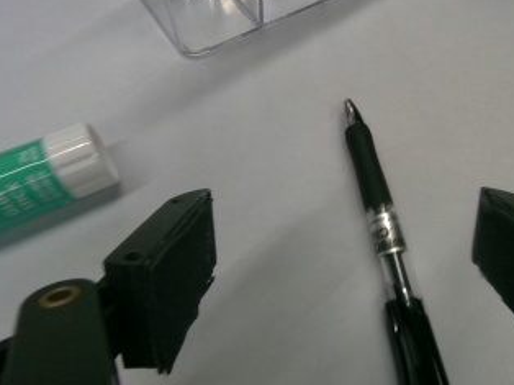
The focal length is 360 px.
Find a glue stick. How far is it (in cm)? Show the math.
Position in the image: (43, 174)
Edges: (15, 148), (41, 213)
Apparent size = sqrt((41 - 15)**2 + (213 - 148)**2) = 70 px
Physical size ~ 2.4 cm
Distance = focal length * physical size / apparent size = 360 * 2.4 / 70 = 12.3 cm
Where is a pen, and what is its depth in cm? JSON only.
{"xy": [414, 348], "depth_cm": 12.3}
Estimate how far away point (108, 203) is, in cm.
14.1
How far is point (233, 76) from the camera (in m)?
0.173
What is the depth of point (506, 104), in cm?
18.4
